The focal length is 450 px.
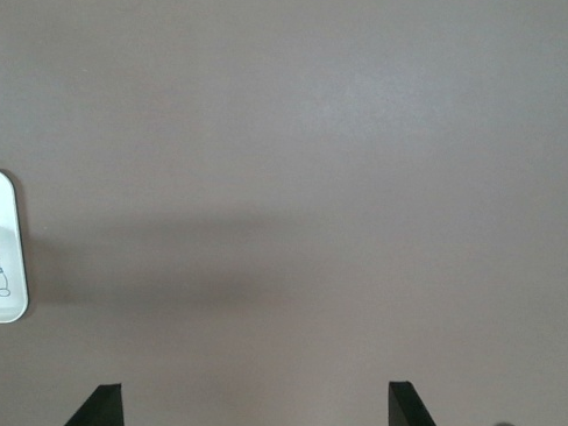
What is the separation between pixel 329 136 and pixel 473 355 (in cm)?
37.3

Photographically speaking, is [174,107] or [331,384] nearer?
[174,107]

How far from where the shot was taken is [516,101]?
1.922 feet

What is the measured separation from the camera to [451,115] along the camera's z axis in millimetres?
591

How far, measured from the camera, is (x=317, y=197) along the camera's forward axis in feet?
2.00

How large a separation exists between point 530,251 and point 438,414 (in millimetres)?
271

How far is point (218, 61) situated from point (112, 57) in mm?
139

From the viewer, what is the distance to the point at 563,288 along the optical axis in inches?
24.37

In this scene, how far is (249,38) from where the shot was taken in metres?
0.58

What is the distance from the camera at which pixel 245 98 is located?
59.5 cm

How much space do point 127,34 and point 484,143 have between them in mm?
488

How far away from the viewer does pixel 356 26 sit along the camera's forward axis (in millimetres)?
578

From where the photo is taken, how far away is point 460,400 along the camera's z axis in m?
0.65

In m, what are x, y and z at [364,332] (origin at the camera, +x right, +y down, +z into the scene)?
(0.115, 0.170, 0.636)

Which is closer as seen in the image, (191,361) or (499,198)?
(499,198)

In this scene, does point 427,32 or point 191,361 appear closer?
point 427,32

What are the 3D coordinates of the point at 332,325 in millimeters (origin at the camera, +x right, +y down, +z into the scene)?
(69, 160, 636)

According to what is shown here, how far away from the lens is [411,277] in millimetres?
623

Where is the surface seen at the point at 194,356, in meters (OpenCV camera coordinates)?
(-0.129, 0.209, 0.648)

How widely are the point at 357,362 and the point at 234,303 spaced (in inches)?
7.78

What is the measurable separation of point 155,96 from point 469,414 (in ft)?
2.08
